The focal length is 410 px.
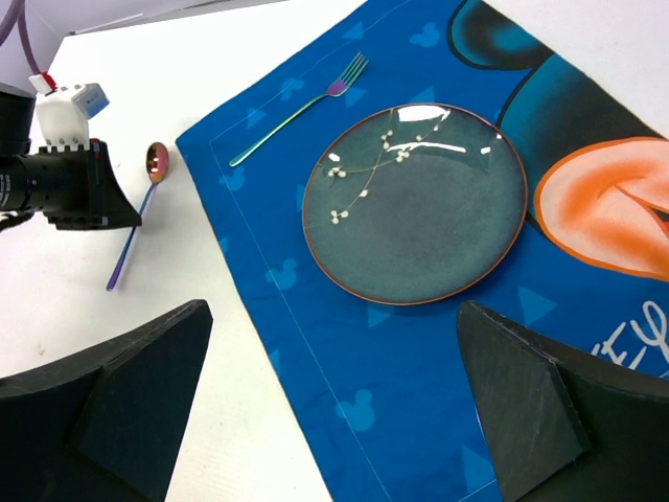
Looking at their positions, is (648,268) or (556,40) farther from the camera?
(556,40)

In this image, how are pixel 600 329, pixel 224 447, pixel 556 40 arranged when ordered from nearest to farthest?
pixel 600 329 → pixel 224 447 → pixel 556 40

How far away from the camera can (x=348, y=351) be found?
385 mm

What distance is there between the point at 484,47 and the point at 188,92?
1.343ft

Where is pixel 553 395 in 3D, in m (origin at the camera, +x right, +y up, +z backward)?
(0.044, -0.029, -0.081)

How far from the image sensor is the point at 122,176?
1.935ft

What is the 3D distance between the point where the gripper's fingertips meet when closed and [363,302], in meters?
0.25

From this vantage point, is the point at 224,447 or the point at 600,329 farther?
the point at 224,447

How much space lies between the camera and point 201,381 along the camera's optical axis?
0.43 metres

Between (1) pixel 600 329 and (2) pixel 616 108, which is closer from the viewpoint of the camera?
(1) pixel 600 329

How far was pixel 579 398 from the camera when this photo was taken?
0.07 metres

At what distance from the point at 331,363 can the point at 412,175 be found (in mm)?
203

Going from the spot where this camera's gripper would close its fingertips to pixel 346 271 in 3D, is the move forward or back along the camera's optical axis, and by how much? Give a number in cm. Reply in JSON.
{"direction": "forward", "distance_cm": 24.8}

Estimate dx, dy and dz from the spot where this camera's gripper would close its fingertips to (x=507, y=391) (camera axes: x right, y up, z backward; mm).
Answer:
(45, -15, 45)

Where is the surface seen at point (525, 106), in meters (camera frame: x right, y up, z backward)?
(0.196, 0.145, -0.413)

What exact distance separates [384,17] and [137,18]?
0.49 m

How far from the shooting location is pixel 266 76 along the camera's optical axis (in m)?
0.56

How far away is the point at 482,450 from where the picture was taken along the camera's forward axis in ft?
1.05

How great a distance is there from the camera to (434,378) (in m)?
0.35

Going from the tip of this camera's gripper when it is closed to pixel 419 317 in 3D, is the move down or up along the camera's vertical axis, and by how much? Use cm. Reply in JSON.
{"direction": "down", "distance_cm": 4.1}

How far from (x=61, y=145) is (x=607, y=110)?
0.55 metres

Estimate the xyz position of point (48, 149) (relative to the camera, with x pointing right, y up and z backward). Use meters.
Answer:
(-0.299, 0.106, -0.431)

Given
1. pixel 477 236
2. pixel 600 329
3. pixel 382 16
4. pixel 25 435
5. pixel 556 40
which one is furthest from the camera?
pixel 382 16

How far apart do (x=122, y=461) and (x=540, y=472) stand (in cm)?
9.0

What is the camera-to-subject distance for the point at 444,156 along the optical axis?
0.41 metres

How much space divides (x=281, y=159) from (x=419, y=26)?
233 millimetres

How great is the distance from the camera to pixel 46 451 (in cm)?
6.6
